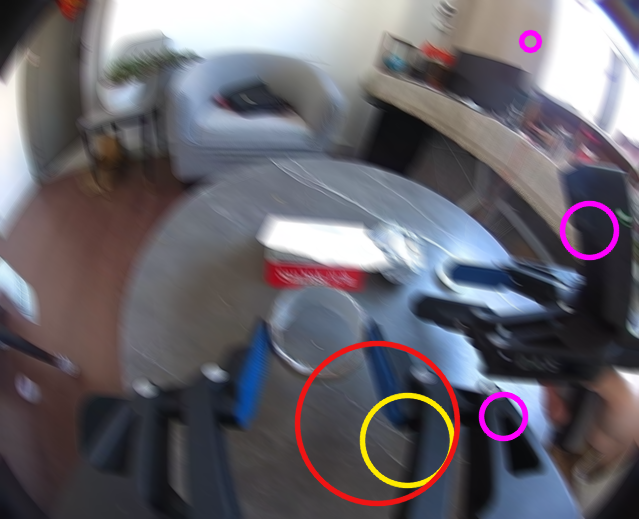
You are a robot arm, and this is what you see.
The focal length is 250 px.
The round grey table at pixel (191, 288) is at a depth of 162 millimetres.
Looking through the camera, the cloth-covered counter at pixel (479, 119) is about 678 millimetres away.
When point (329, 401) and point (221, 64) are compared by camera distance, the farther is point (221, 64).
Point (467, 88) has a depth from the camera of 994 millimetres.
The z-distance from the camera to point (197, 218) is 209 millimetres.
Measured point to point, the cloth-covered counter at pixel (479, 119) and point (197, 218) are 1027 millimetres apart.
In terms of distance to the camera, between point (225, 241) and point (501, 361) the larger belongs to point (225, 241).
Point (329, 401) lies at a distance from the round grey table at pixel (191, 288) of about 123 millimetres.
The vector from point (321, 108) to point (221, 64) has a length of 628 millimetres.
